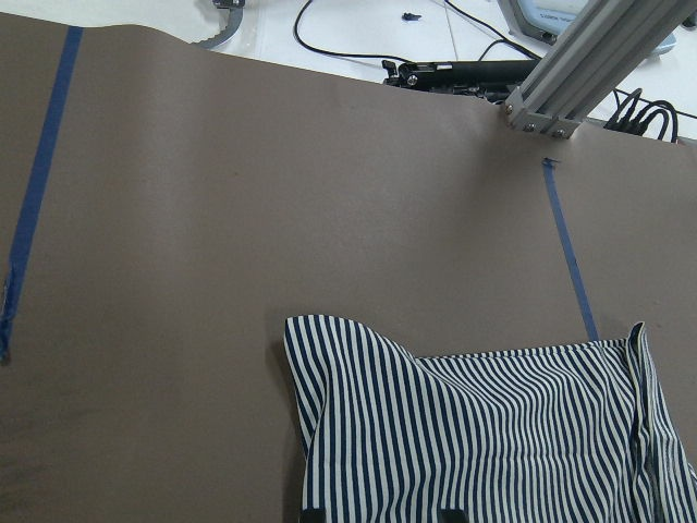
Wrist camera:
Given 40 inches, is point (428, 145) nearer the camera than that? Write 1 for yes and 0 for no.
1
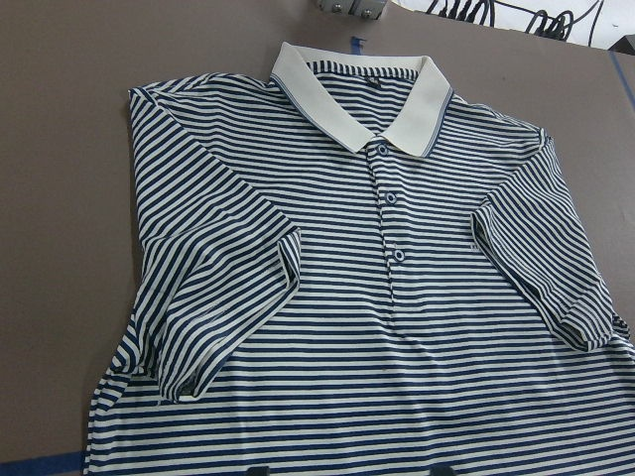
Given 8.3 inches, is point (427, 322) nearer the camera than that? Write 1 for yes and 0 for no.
0
